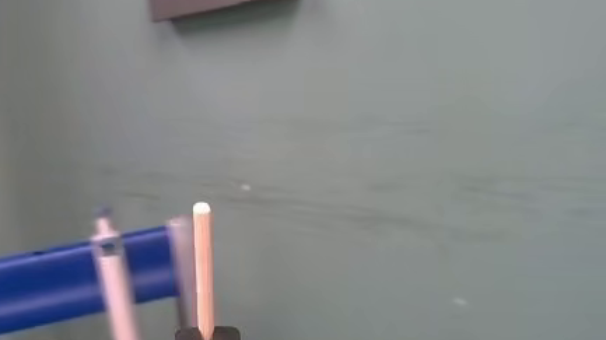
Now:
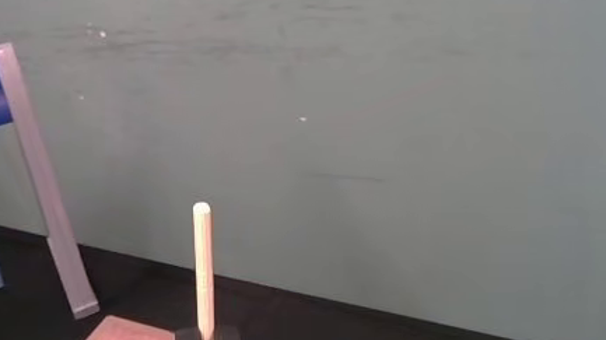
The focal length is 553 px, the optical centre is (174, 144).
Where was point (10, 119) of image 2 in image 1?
[176, 291]
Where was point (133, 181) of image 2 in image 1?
[261, 335]
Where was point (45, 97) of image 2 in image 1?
hidden
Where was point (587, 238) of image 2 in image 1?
out of view
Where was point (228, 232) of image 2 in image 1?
out of view
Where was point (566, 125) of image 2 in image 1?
out of view
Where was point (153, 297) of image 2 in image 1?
out of view
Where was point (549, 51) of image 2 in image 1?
out of view
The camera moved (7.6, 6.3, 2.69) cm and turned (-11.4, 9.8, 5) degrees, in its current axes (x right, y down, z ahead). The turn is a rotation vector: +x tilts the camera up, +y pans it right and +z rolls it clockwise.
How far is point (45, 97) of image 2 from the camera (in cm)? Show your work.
Match in image 1: hidden, so can't triangulate
Estimated depth ≈ 102.1 cm
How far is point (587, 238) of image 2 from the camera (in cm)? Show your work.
Match in image 1: out of view, so can't triangulate
Estimated depth ≈ 64.1 cm
